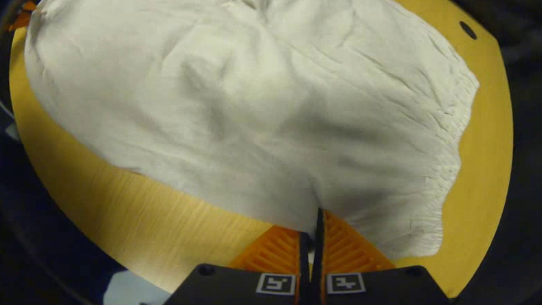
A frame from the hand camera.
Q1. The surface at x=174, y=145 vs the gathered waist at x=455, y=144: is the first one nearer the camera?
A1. Yes

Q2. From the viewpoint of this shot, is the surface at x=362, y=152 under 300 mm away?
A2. Yes

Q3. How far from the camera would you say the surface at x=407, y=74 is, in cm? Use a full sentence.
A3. The camera sees the surface at x=407, y=74 at a depth of 18.7 cm.

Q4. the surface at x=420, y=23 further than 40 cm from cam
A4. No

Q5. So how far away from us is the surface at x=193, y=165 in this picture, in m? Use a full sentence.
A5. In this image, the depth of the surface at x=193, y=165 is roughly 0.143 m.

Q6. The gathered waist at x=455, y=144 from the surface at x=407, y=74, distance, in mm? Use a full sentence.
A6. The direct distance between the gathered waist at x=455, y=144 and the surface at x=407, y=74 works out to 103 mm.

